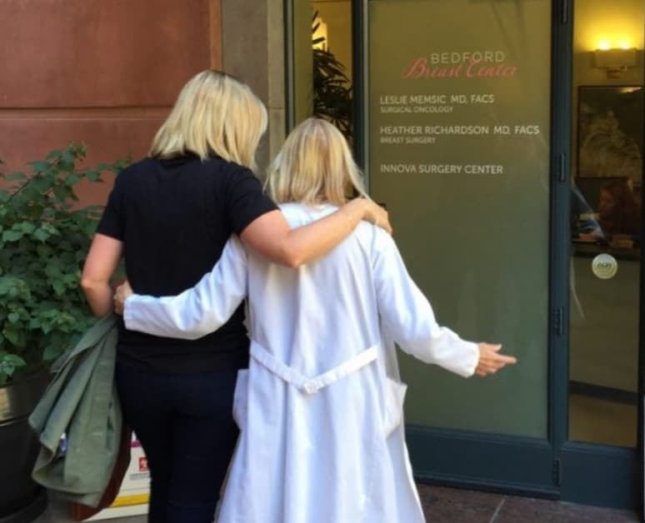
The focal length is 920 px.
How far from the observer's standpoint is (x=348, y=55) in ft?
15.6

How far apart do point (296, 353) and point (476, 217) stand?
87.1 inches

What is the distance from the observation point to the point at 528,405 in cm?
466

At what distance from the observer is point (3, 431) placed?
3945 mm

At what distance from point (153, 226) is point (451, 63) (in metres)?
2.42

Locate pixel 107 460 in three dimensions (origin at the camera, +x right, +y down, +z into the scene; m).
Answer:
(-0.63, 0.58, 2.71)

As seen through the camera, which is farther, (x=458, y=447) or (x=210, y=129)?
(x=458, y=447)

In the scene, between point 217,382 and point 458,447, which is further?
point 458,447

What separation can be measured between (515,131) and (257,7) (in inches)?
56.0

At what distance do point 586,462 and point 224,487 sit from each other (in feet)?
7.70

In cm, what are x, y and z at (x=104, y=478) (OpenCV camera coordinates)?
(-64, 64, 271)

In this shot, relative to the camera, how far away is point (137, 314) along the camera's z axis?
2635mm

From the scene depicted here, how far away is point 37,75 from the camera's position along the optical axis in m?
5.09

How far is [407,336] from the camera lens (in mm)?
2568

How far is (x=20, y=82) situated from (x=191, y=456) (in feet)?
10.5

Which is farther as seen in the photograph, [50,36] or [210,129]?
[50,36]

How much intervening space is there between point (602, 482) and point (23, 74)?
3733 mm

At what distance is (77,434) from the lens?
106 inches

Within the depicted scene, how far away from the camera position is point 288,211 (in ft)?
8.70

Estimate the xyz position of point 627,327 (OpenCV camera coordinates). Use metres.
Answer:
(1.46, 0.32, 4.43)

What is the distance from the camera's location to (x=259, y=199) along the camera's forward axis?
8.30ft
